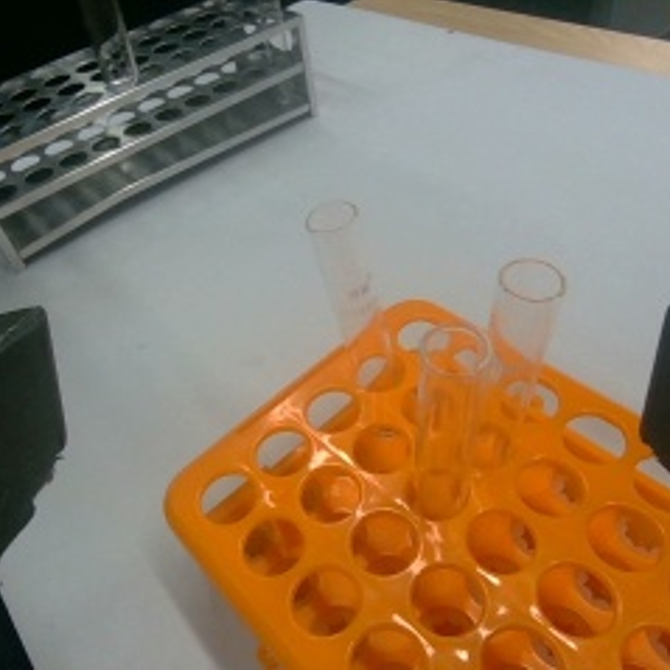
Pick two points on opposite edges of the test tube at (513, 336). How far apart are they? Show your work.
Physical span ~ 1.3 cm
Edge pixels: (488, 328), (544, 346)
Span in the image = sqrt((544 - 488)**2 + (346 - 328)**2) = 59 px
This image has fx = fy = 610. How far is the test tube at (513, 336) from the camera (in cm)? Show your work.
Distance = focal length * physical span / span in the image = 610 * 1.3 / 59 = 13.4 cm
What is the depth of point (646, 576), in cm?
15.2
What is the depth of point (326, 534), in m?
0.173
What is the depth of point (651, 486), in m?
0.170
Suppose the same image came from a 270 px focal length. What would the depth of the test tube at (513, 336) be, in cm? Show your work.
Distance = focal length * physical span / span in the image = 270 * 1.3 / 59 = 5.9 cm
